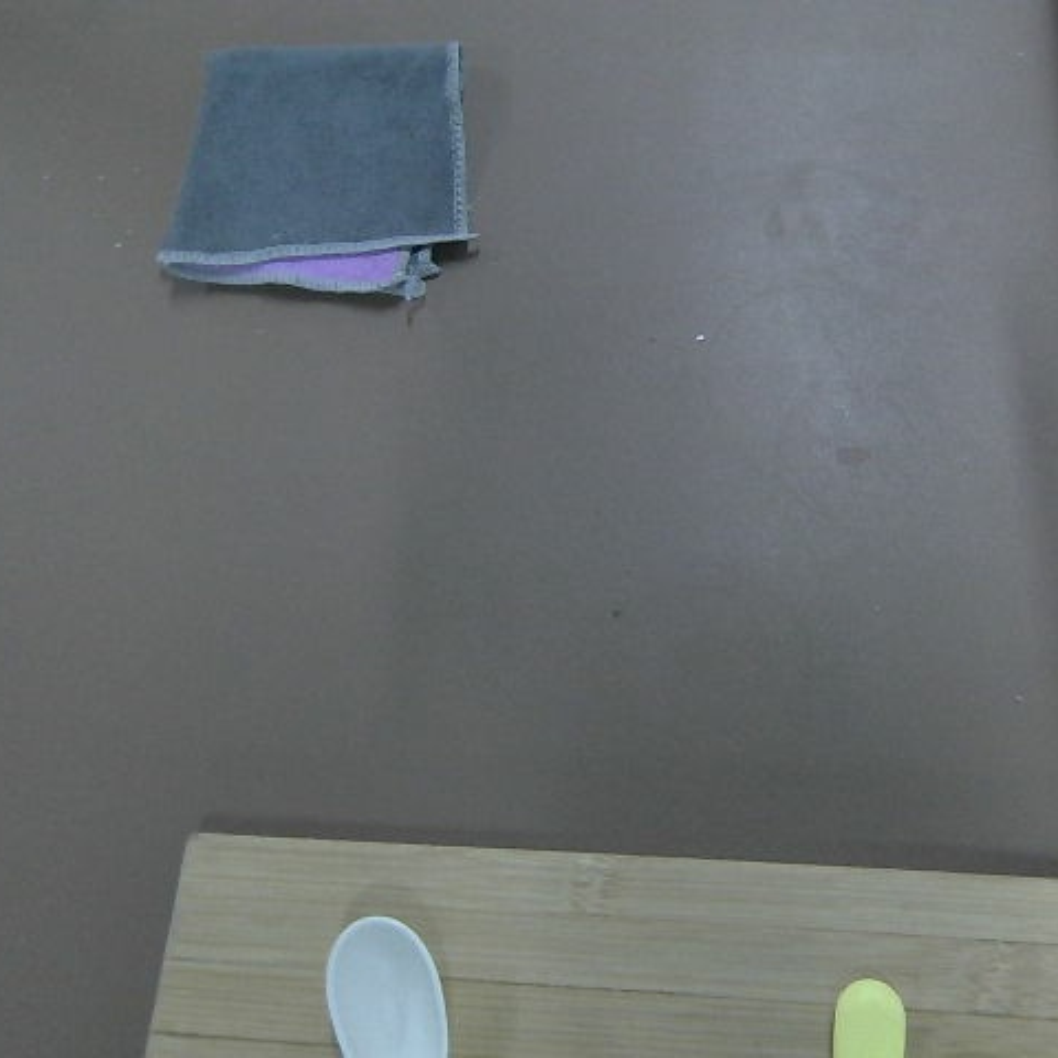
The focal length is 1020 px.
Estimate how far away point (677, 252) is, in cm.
44.2
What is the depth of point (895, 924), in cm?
33.2
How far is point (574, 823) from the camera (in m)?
0.37
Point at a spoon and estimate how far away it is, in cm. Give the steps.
Position in the image: (382, 979)
Edges: (327, 987), (439, 987)
Apparent span = 439 - 327 = 112 px
Real span ~ 3.5 cm
Distance = focal length * real span / apparent span = 1020 * 3.5 / 112 = 31.9 cm
